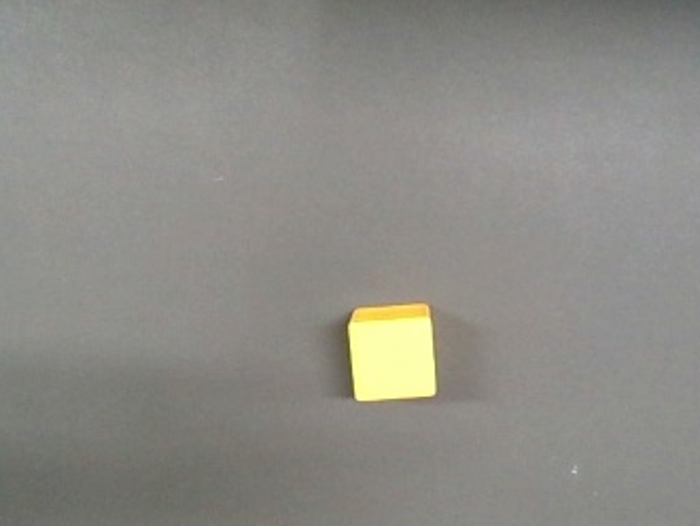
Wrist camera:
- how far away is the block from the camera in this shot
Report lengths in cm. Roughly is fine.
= 49
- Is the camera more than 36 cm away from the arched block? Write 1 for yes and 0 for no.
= not visible
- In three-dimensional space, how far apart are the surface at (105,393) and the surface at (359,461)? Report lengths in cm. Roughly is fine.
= 18
